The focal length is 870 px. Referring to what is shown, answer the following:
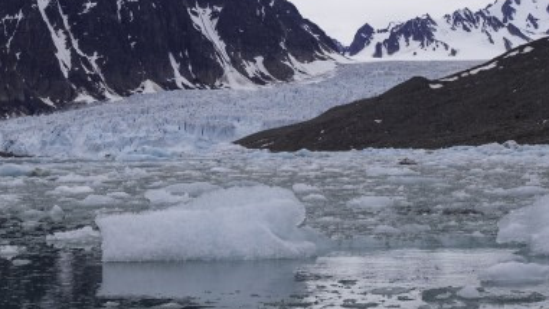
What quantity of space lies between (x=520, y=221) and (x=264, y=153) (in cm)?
6396

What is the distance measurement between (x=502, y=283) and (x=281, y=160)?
55803mm

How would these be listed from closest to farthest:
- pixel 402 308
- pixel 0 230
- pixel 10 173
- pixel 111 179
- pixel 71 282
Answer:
pixel 402 308 → pixel 71 282 → pixel 0 230 → pixel 111 179 → pixel 10 173

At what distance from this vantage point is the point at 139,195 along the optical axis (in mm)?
29121

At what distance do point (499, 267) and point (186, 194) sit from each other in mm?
13648

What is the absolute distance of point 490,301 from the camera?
10537mm

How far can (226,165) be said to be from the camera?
59.3 m

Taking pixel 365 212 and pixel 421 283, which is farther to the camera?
pixel 365 212

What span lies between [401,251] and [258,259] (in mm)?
2405

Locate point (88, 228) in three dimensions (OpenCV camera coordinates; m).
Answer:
(-3.85, 1.53, 17.90)

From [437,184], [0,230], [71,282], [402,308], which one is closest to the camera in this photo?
[402,308]

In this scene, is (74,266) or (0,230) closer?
(74,266)

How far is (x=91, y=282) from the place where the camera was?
12.1 m

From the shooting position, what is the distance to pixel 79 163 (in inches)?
2826

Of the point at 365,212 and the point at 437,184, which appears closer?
the point at 365,212

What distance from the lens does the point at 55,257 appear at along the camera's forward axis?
48.4 feet

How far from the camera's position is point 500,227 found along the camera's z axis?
16.4 m

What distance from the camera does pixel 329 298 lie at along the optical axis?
10866 mm

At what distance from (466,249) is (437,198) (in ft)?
36.0

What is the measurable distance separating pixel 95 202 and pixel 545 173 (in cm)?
1971

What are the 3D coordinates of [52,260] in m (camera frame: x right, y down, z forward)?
(-3.69, 1.76, 14.36)

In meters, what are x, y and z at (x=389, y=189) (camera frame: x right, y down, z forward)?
(3.92, 1.20, 30.60)

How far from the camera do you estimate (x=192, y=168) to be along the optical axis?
181 feet
